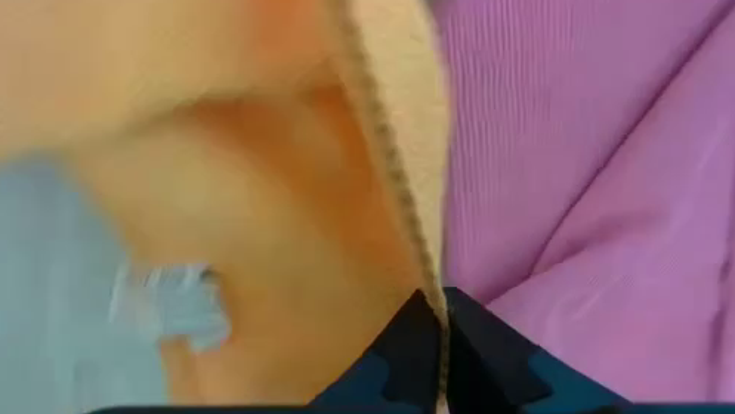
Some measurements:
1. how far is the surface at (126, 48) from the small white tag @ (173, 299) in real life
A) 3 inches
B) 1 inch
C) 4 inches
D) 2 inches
A)
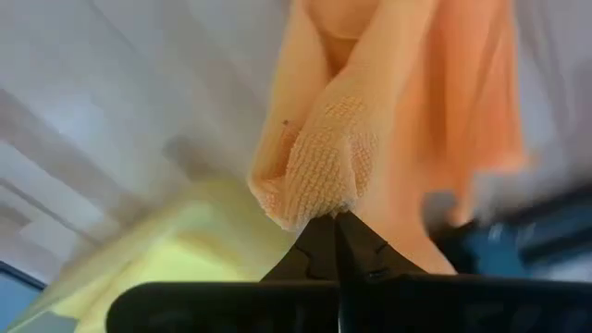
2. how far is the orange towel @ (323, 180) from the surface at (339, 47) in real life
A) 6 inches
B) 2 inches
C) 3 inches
C)
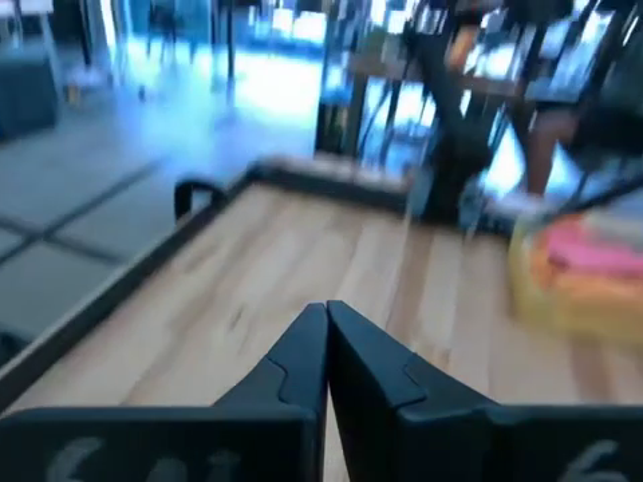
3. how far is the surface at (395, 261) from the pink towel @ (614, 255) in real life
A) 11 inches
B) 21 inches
A)
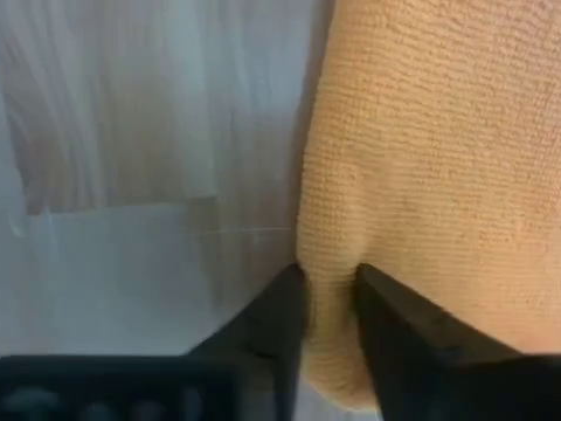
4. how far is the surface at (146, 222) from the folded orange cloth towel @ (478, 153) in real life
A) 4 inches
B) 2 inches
A)
